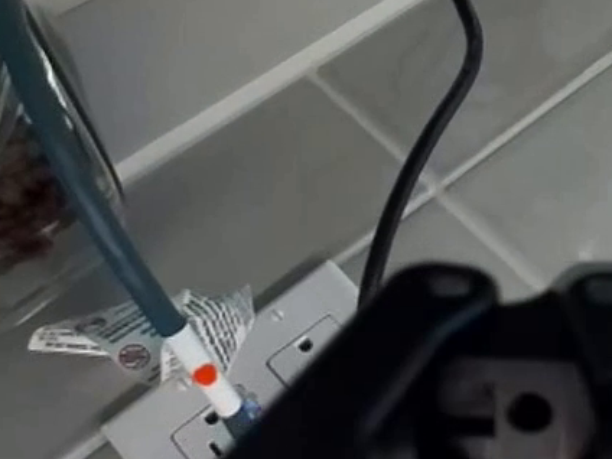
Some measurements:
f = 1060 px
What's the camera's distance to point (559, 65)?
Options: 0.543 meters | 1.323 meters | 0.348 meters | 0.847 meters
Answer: 0.543 meters
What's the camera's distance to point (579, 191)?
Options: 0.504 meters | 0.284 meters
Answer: 0.504 meters
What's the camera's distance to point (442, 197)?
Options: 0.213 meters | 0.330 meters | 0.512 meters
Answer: 0.512 meters
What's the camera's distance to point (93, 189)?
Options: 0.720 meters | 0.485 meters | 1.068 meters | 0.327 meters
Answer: 0.327 meters
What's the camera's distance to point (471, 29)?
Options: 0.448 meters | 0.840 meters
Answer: 0.448 meters
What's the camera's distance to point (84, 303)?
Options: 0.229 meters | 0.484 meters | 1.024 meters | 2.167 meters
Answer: 0.484 meters
